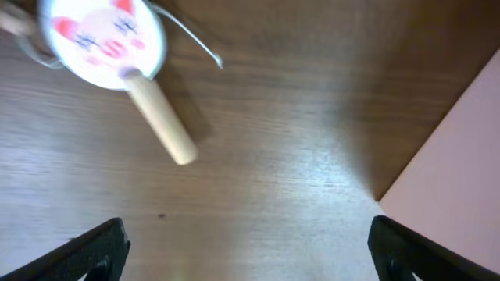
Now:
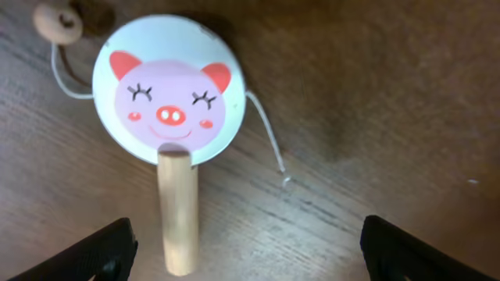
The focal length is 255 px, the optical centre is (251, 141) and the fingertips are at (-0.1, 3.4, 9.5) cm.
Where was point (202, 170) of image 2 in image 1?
[164, 84]
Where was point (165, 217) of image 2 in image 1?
[152, 124]
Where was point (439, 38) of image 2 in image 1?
out of view
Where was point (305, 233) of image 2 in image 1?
[270, 103]
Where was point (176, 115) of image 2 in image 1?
[115, 45]
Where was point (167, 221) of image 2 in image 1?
[154, 126]
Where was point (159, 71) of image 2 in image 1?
[86, 19]
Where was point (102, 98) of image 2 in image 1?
[67, 58]
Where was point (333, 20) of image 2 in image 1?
out of view
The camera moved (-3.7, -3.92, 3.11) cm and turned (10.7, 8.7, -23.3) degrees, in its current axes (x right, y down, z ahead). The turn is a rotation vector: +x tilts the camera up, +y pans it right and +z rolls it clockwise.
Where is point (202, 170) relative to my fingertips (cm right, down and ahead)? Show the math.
Match in image 1: (164, 84)
Lens distortion: small
With the camera's turn undone = (164, 84) rotated by (-10.7, -8.7, 23.3) degrees = (145, 92)
Shift in y = 92 − 170 = -78 px
Pixels from centre = 92 − 141 = -49 px
Depth = (focal length × move down − pixels from centre × move ahead) ÷ shift = (255 × (-3.92) − (-49) × 3.11) ÷ (-78) = (-999.6 − (-152.39)) ÷ (-78) = -847.21 ÷ (-78) = 10.9 cm
Right of the camera = (x − centre x) × depth ÷ focal length = (202 − 251) × 10.9 ÷ 255 = -2.1 cm
Down from the camera = (y − centre y) × depth ÷ focal length = (170 − 141) × 10.9 ÷ 255 = 1.2 cm
From the fingertips = (right, down, depth) − fingertips = (-2.1, 1.2, 10.9) − (-0.1, 3.4, 9.5) = (-2.0, -2.2, 1.4) cm
Between the fingers? no
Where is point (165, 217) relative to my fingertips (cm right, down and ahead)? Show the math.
Match in image 1: (152, 124)
Lens distortion: small
With the camera's turn undone = (152, 124) rotated by (-10.7, -8.7, 23.3) degrees = (113, 123)
Shift in y = 123 − 217 = -94 px
Pixels from centre = 123 − 141 = -18 px
Depth = (focal length × move down − pixels from centre × move ahead) ÷ shift = (255 × (-3.92) − (-18) × 3.11) ÷ (-94) = (-999.6 − (-55.98)) ÷ (-94) = -943.62 ÷ (-94) = 10.0 cm
Right of the camera = (x − centre x) × depth ÷ focal length = (165 − 251) × 10.0 ÷ 255 = -3.4 cm
Down from the camera = (y − centre y) × depth ÷ focal length = (217 − 141) × 10.0 ÷ 255 = 3.0 cm
From the fingertips = (right, down, depth) − fingertips = (-3.4, 3.0, 10.0) − (-0.1, 3.4, 9.5) = (-3.3, -0.4, 0.5) cm
Between the fingers? maybe
